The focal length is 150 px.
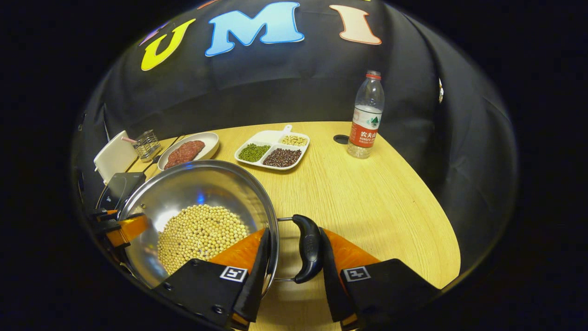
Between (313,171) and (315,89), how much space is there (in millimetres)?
353

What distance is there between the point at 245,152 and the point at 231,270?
1.045 feet

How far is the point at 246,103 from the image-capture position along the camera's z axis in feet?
1.57

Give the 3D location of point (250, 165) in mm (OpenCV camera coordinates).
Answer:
(-98, -1, 327)

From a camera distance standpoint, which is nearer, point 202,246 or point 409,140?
point 202,246

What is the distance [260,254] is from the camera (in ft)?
0.29

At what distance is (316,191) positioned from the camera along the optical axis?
25.3cm

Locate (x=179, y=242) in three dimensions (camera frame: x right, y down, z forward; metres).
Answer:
(-0.170, 0.128, 0.143)

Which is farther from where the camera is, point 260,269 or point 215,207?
point 215,207

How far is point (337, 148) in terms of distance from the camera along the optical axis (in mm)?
366

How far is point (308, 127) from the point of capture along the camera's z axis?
0.49m

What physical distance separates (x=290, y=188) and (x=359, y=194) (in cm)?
12.2

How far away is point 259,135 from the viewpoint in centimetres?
41.3

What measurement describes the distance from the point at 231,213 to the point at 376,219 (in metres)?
0.22

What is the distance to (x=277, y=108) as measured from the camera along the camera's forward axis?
49.6 centimetres

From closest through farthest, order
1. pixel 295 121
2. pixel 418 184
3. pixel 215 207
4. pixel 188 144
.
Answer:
pixel 215 207, pixel 418 184, pixel 188 144, pixel 295 121

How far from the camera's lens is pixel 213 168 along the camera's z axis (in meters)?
0.20
